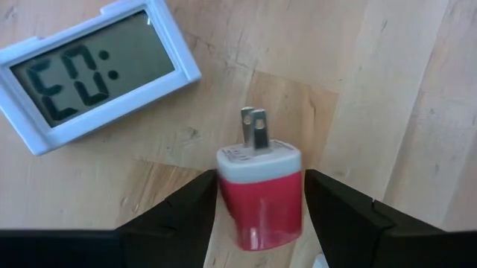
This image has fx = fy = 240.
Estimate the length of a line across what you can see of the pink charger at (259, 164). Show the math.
Real span ~ 5.4 cm
Opposite edges: (253, 108), (269, 248)
Apparent span = sqrt((269 - 253)**2 + (248 - 108)**2) = 141 px
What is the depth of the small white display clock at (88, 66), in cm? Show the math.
Real span ~ 3.1 cm
Opposite edges: (70, 28), (114, 119)
Apparent span = sqrt((114 - 70)**2 + (119 - 28)**2) = 101 px
Distance = focal length * real span / apparent span = 240 * 3.1 / 101 = 7.4 cm
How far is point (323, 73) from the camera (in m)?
0.108
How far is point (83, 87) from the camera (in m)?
0.079
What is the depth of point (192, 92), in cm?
9.8
